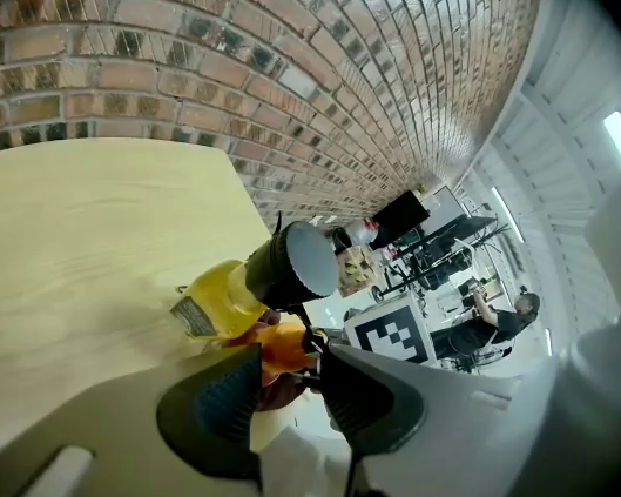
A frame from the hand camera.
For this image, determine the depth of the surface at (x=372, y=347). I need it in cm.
13.5 cm
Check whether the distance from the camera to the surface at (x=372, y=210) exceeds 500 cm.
No
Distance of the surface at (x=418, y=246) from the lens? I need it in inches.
102.4 in
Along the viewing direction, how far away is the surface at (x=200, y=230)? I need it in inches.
10.3 in
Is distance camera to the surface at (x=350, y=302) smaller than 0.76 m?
No
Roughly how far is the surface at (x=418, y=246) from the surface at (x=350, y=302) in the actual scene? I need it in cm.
166.6 cm
